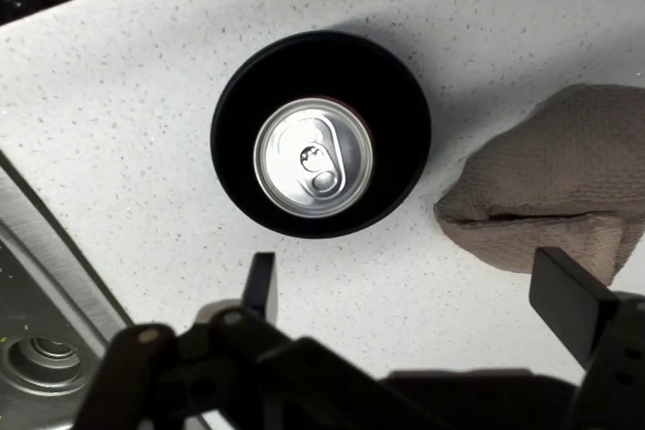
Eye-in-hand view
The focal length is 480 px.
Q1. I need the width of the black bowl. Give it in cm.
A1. Roughly 12.8 cm.

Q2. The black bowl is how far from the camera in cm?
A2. Around 26.0 cm.

